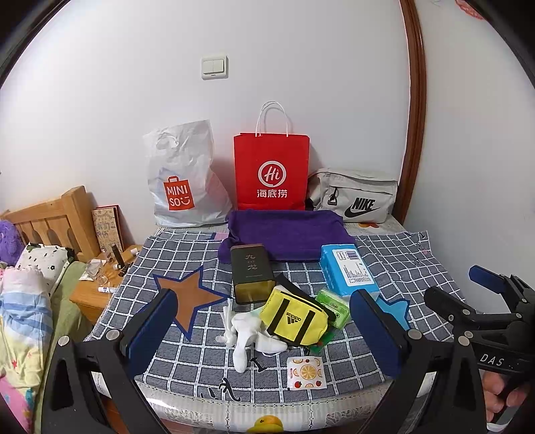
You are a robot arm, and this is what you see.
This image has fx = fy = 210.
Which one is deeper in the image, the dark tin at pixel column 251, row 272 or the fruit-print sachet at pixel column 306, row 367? The dark tin is deeper.
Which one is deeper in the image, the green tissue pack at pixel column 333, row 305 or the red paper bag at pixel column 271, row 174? The red paper bag is deeper.
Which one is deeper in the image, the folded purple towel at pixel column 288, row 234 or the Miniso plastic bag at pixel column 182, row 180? The folded purple towel is deeper.
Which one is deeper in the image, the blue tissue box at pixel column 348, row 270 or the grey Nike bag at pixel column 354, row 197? The grey Nike bag is deeper.
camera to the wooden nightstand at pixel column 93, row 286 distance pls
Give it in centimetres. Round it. The camera is 58 centimetres from the wooden nightstand at pixel column 93, row 286.
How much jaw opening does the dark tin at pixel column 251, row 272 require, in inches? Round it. My estimate is 3 inches.
